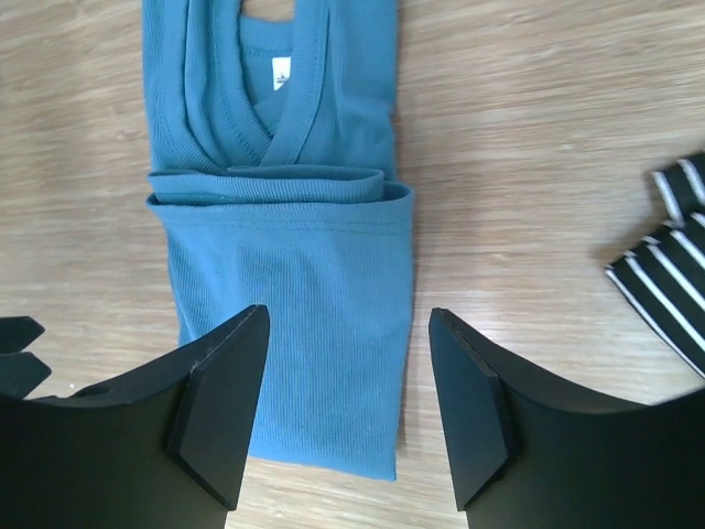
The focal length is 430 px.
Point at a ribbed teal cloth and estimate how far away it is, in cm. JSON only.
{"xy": [282, 206], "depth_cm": 20.1}
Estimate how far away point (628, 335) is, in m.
0.198
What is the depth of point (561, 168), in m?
0.193
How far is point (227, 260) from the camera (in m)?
0.235
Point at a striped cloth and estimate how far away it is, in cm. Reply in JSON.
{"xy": [659, 276], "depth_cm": 16.7}
